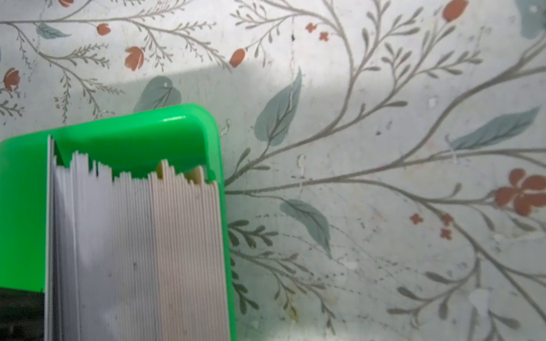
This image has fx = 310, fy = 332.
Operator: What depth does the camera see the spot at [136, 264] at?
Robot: Around 0.090m.
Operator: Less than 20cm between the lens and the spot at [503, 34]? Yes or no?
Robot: Yes
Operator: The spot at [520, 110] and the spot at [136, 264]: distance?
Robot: That's roughly 0.145m.
